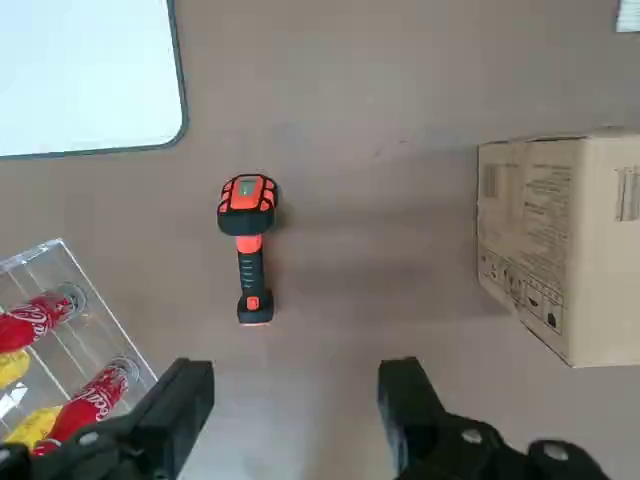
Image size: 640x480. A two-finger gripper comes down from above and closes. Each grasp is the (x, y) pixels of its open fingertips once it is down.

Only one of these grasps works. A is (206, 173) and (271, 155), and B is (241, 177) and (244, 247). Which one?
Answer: B

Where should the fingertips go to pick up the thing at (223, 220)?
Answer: [[212, 202], [280, 228]]

